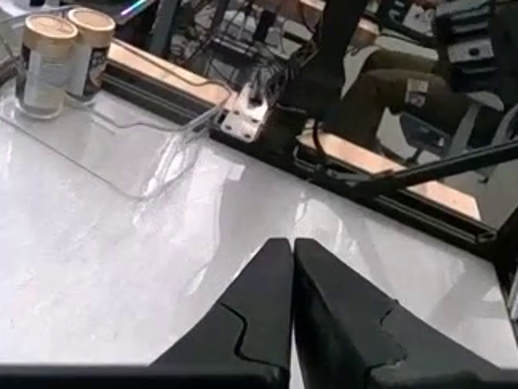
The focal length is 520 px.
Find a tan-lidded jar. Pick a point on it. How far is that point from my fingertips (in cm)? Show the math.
Where the fingertips would meet: pixel (295, 265), depth ≈ 11.0 cm
Tan-lidded jar: pixel (96, 26), depth ≈ 65.6 cm
Forward = object depth - fingertip depth = 65.6 - 11.0 = 54.6 cm
Right of the fingertips ≈ -20.2 cm
Down from the fingertips ≈ -20.7 cm
Straight-line distance = √(forward² + right² + down²) = √(54.6² + (-20.2)² + (-20.7)²) = 61.8 cm
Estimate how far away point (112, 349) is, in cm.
43.5
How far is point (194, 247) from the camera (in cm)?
56.6
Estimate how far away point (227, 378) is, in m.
0.034
